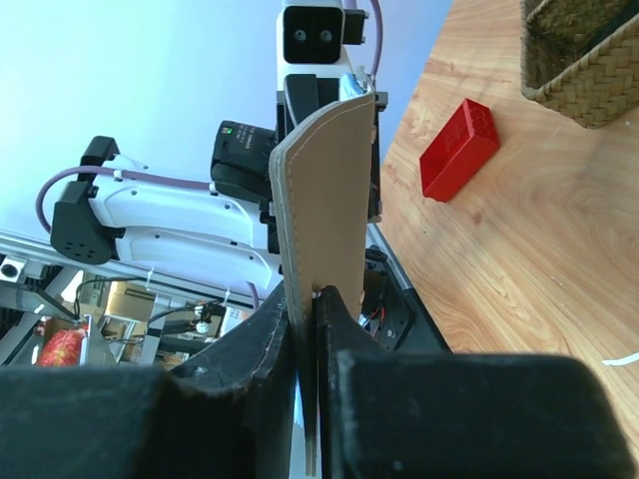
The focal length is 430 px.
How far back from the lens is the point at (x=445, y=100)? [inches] 23.1 in
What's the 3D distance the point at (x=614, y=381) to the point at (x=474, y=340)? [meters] 0.138 m
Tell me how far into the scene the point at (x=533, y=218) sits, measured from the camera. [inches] 14.0 in
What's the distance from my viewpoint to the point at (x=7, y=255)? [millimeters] 812 mm
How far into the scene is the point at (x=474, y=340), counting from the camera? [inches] 15.1 in
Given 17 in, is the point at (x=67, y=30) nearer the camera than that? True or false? false
